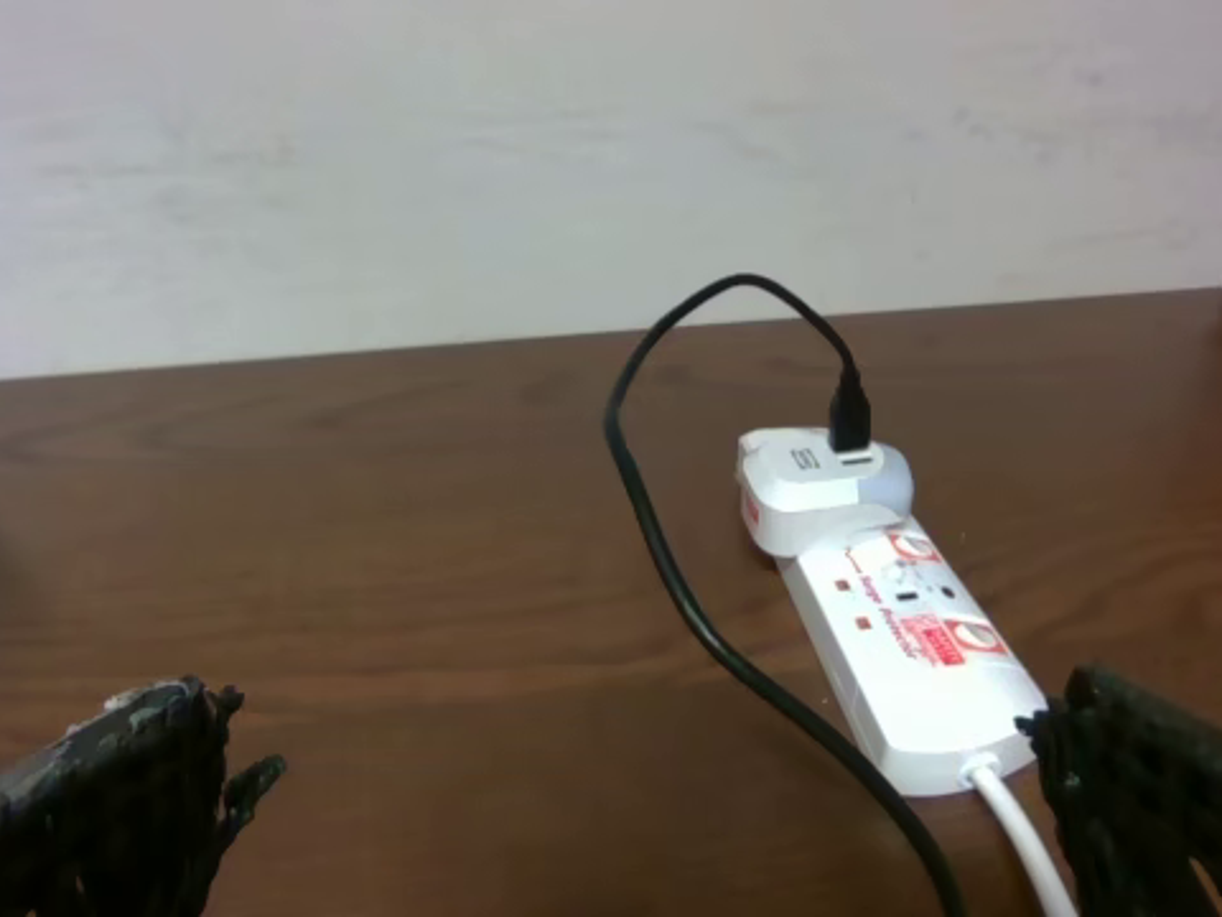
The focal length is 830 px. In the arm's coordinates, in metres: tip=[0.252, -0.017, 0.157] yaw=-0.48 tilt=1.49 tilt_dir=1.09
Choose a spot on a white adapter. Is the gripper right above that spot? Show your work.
White adapter: pixel (818, 485)
Where the gripper would land: below the picture
Gap right in the picture ≈ 0.075 m
Gap up in the picture ≈ 0.224 m
Picture right, in the arm's axes = (cos(yaw), sin(yaw)) = (cos(-0.48), sin(-0.48)) = (0.887, -0.462)
Picture up, in the arm's axes = (-sin(yaw), cos(yaw)) = (0.462, 0.887)
Move = gap right × picture right + gap up × picture up = 0.075 × (0.887, -0.462) + 0.224 × (0.462, 0.887) = (0.170, 0.164) m
Target = tip + move = (0.252, -0.017) + (0.170, 0.164) = (0.422, 0.147) m
Distance to move = √(0.170² + 0.164²) = 0.236 m
Lined up (within 0.02 m)? 0.236 ≥ 0.02, so no
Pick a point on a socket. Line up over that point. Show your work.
Socket: pixel (905, 638)
Where the gripper would land: below the picture
Gap right in the picture ≈ 0.094 m
Gap up in the picture ≈ 0.161 m
Picture right, in the arm's axes = (cos(yaw), sin(yaw)) = (cos(-0.48), sin(-0.48)) = (0.887, -0.462)
Picture up, in the arm's axes = (-sin(yaw), cos(yaw)) = (0.462, 0.887)
Move = gap right × picture right + gap up × picture up = 0.094 × (0.887, -0.462) + 0.161 × (0.462, 0.887) = (0.158, 0.099) m
Target = tip + move = (0.252, -0.017) + (0.158, 0.099) = (0.410, 0.082) m
Distance to move = √(0.158² + 0.099²) = 0.186 m
Lined up to begin with (within 0.02 m)? 0.186 ≥ 0.02, so no
